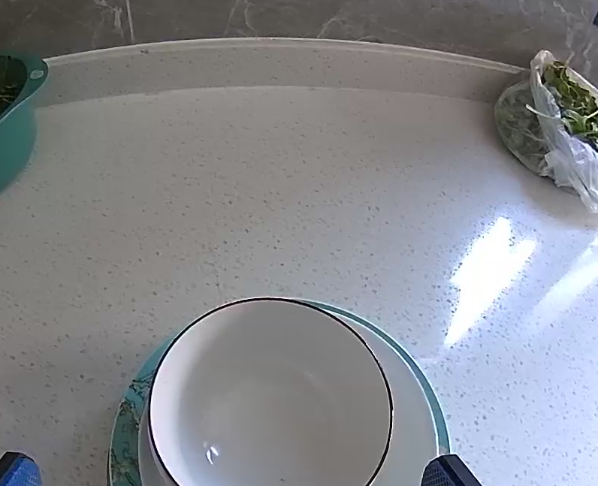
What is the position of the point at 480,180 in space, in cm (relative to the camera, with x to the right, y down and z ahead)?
(21.5, -8.2, 52.7)

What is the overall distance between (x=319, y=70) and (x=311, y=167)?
0.638 ft

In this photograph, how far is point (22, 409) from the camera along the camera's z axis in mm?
292

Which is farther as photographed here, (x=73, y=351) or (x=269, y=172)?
(x=269, y=172)

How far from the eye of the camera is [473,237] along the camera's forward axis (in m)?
0.461

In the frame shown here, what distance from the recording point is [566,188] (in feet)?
1.822

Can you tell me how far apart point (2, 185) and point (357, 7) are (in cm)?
48.4

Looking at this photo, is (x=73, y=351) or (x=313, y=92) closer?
(x=73, y=351)

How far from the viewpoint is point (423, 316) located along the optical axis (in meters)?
0.392

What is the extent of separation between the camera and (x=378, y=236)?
0.444 m

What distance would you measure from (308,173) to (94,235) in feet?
0.733

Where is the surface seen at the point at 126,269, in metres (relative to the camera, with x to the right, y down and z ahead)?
(-0.148, 0.019, 0.386)

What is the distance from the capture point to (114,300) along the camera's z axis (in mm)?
364

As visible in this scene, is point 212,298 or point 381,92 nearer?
point 212,298

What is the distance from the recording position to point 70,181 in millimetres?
453

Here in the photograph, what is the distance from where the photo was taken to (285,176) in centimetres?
48.3

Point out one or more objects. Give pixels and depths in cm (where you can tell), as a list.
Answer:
- white bowl (271, 416)
- tabletop (244, 183): 47.0 cm

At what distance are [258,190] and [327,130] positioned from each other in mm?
140
